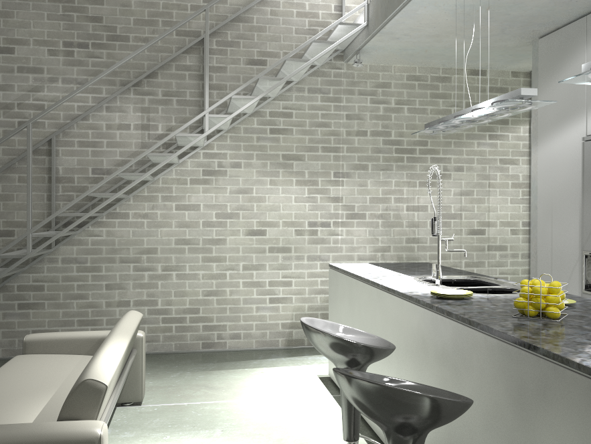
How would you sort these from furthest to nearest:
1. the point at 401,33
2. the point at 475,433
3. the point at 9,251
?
the point at 9,251 > the point at 401,33 > the point at 475,433

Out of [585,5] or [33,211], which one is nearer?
[585,5]

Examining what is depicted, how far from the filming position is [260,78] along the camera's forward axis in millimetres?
5218

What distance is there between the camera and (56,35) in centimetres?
575

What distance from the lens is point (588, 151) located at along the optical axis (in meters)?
4.56

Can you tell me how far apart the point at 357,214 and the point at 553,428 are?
444cm

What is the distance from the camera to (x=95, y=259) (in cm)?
586

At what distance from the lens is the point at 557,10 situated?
4.58 meters

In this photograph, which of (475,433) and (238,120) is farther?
(238,120)

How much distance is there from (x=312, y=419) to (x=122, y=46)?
400 cm

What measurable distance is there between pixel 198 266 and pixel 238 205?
0.73 meters

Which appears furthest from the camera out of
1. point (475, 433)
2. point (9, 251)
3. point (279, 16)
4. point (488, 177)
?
point (488, 177)

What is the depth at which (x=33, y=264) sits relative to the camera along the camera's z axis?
5.69m

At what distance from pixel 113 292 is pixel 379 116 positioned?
3.28m

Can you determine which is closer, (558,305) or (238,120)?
(558,305)

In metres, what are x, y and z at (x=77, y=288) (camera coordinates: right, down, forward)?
(-2.13, 0.65, 5.83)

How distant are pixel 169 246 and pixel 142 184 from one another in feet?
2.19

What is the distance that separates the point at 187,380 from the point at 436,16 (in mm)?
3627

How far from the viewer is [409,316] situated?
319 cm

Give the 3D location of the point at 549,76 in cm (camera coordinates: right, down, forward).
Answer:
(221, -127, 514)

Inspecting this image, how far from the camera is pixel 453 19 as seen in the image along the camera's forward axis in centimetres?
483

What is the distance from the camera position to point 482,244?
21.4ft

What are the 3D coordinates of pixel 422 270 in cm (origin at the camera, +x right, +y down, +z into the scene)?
(98, 37, 456)
